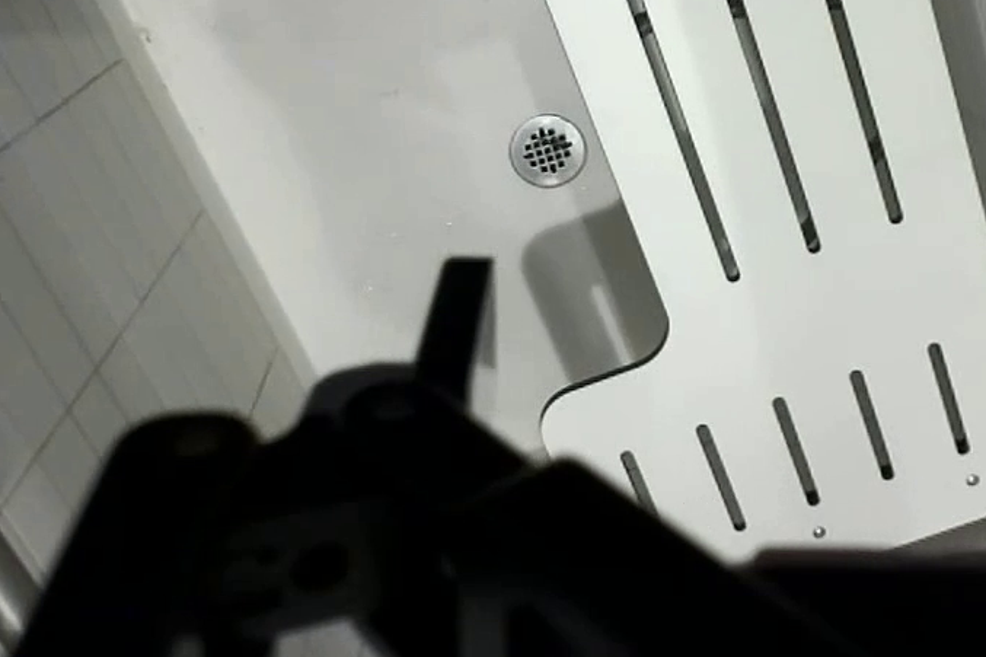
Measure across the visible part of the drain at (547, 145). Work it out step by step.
Physical size: about 11.0 cm
Edges: (547, 114), (547, 187)
Size in pixels = 187 - 114 = 73 px
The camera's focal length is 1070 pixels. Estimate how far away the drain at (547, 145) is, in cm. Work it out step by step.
Distance = focal length * physical size / size in pixels = 1070 * 11.0 / 73 = 161.2 cm
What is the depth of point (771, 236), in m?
1.065
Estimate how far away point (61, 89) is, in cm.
122.3
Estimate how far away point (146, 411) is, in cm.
115.1
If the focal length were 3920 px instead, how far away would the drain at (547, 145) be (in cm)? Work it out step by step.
Distance = focal length * physical size / size in pixels = 3920 * 11.0 / 73 = 590.7 cm
